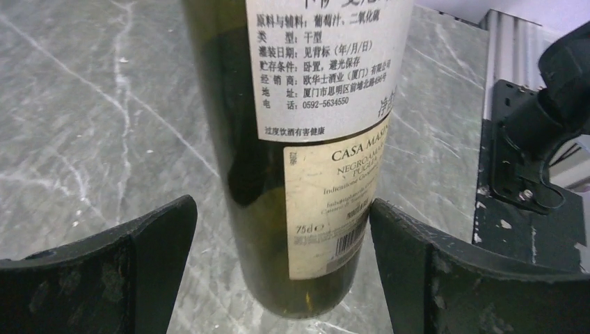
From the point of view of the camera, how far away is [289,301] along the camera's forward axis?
0.445 ft

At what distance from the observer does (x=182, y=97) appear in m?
0.352

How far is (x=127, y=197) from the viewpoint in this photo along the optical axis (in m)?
0.286

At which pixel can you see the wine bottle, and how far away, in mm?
[307,175], 93 mm

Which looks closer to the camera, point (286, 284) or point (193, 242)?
point (286, 284)

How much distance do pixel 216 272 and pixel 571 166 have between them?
16.49 inches

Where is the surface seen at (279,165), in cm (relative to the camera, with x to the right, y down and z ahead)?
(-0.4, -0.1, 9.1)

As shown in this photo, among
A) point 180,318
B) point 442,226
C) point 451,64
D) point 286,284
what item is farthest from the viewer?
point 451,64

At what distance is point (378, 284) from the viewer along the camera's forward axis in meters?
0.278

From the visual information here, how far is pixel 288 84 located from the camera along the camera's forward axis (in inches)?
2.97

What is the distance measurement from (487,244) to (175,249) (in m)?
0.318

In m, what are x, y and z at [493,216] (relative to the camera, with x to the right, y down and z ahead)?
(0.220, 0.052, 0.328)

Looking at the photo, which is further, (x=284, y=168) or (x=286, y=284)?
(x=286, y=284)

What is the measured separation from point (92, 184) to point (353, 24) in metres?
0.306

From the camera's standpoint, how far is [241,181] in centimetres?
10.1

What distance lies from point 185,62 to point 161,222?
1.071 feet

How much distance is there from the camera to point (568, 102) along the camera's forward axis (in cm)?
28.7

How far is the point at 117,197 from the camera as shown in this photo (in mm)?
286
